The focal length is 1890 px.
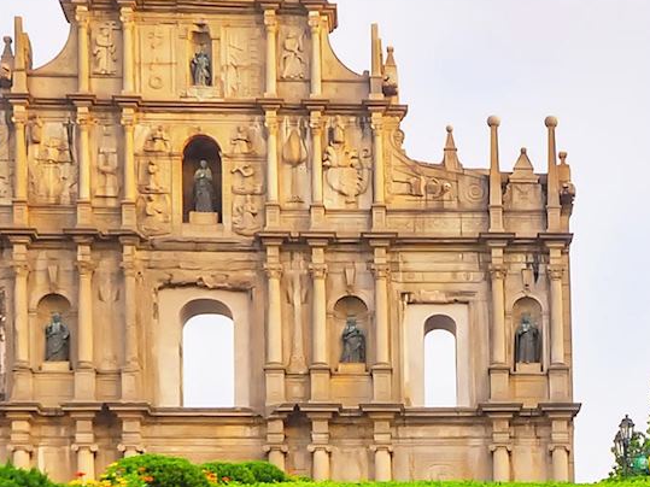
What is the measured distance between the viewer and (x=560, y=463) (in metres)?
38.5

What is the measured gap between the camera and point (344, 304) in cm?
4070

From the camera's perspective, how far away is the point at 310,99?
4065cm

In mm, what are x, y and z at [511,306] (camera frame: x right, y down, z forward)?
(3934, 1335, 39804)

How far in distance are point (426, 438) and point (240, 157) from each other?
7.21m

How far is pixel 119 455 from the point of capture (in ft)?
127

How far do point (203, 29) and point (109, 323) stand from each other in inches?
262

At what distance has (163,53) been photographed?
41362 millimetres

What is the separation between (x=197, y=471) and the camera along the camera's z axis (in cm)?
2098

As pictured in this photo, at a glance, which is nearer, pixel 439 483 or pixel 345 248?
pixel 439 483

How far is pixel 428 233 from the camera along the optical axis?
132 feet

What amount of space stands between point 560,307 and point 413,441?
4146mm

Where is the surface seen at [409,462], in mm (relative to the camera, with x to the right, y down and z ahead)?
(1740, 4532, 39157)

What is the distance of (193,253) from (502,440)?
25.2ft

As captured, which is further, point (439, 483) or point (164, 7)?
point (164, 7)

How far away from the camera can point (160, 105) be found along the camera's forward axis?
4086 centimetres

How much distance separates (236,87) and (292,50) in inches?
57.1

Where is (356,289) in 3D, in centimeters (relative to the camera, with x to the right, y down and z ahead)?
(67, 99, 4033)

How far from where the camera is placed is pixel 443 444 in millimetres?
39170

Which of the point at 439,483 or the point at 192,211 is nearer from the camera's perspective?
the point at 439,483

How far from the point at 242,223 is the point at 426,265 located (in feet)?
13.1
